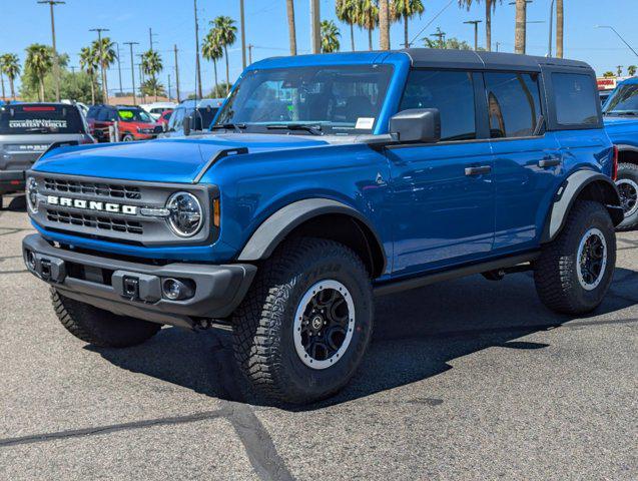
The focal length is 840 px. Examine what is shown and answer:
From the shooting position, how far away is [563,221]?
6.15m

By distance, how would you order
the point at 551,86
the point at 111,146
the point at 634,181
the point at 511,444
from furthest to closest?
1. the point at 634,181
2. the point at 551,86
3. the point at 111,146
4. the point at 511,444

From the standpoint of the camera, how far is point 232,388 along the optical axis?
4.88m

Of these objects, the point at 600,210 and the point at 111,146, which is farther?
the point at 600,210

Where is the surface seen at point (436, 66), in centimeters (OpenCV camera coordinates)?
(76, -113, 548)

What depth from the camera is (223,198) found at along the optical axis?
408cm

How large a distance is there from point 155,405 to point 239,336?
2.19ft

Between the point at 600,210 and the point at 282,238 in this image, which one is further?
the point at 600,210

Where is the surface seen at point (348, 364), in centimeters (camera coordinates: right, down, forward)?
(16, 69, 468)

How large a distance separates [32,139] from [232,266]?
11047 millimetres

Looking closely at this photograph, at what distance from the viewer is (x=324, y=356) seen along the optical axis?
15.1ft

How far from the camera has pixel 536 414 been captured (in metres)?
4.40

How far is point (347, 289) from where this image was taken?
4637 millimetres

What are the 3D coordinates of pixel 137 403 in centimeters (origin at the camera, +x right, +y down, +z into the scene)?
(-100, 89, 463)

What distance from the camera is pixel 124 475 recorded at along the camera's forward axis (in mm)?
3693

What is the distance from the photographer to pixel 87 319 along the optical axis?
5.44m

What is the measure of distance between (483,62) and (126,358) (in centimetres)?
314

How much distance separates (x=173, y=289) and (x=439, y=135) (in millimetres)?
1868

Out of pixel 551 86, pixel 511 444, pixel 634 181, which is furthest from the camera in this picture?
pixel 634 181

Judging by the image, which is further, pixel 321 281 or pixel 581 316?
pixel 581 316

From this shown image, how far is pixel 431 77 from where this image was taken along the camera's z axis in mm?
5441

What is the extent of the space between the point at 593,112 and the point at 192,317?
161 inches

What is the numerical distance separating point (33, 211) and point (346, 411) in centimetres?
223
